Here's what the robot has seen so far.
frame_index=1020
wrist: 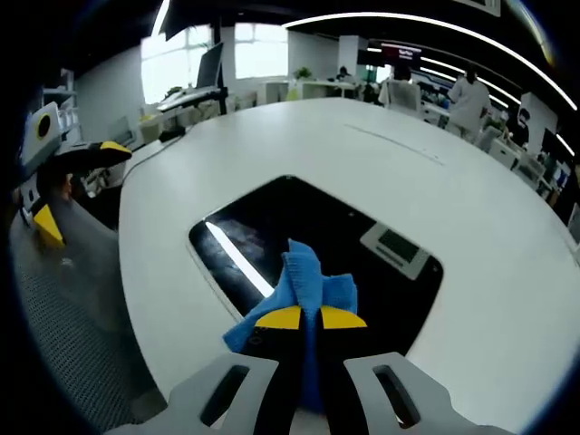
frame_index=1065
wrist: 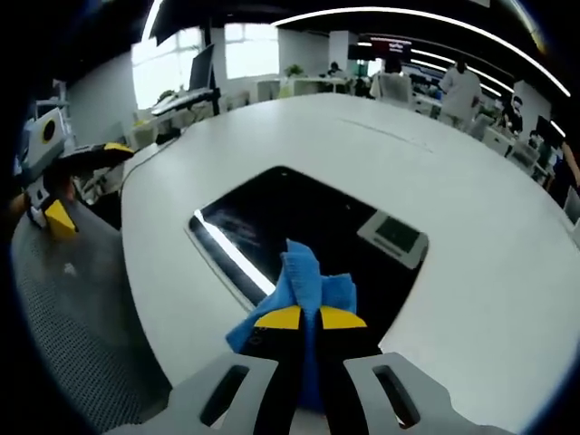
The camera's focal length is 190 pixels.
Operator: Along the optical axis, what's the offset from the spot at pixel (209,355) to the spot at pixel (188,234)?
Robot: 8.5 cm
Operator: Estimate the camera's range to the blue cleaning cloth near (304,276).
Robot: 12.1 cm
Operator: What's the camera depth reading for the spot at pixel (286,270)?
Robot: 12.7 cm
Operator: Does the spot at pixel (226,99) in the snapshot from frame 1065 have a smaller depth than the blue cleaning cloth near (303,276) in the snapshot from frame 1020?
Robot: no
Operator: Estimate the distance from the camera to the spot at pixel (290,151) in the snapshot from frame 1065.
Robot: 32.8 cm
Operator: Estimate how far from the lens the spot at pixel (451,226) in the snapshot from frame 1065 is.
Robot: 19.0 cm
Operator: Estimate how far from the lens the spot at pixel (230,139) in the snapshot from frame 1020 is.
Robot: 40.4 cm
